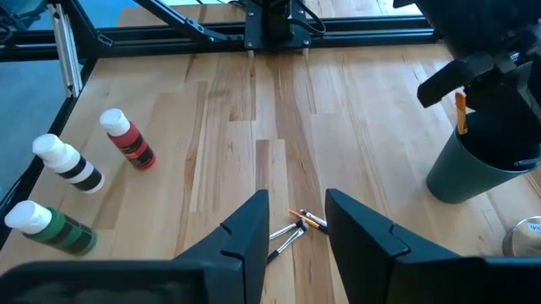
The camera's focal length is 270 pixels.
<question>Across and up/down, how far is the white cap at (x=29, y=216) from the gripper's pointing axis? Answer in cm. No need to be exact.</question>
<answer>It's 24 centimetres left and 9 centimetres down.</answer>
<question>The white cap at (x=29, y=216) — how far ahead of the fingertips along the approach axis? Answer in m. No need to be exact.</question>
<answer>Around 0.12 metres forward.</answer>
